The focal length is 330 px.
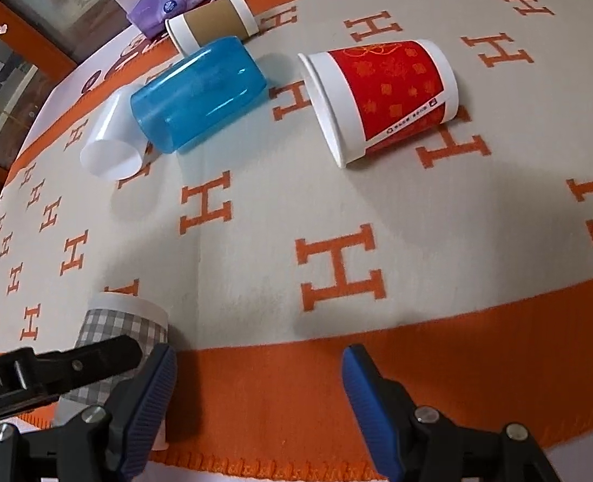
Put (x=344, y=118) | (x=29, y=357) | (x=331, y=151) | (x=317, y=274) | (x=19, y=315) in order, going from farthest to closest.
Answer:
(x=19, y=315) → (x=331, y=151) → (x=317, y=274) → (x=344, y=118) → (x=29, y=357)

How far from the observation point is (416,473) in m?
0.06

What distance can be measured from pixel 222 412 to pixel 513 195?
0.20m

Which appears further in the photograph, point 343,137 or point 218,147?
point 218,147

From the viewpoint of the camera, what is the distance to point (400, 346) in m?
0.15

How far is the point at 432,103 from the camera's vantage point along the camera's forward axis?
0.15m

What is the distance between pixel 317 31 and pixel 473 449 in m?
0.33

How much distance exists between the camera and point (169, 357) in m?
0.10

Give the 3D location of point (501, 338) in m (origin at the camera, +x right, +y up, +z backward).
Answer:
(0.099, -0.044, -0.131)

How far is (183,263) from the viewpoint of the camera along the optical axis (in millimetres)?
218

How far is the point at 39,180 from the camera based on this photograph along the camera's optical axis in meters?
0.41

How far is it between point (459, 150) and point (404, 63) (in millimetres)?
62

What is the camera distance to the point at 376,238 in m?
0.17

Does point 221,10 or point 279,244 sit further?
point 221,10

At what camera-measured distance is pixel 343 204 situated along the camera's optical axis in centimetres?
19.1

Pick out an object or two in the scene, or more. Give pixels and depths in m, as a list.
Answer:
- red paper cup (382,90): 0.147 m
- tissue pack (165,3): 0.409 m

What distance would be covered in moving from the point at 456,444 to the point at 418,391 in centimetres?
7.6

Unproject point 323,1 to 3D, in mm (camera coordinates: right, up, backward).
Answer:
(38, 265, -296)
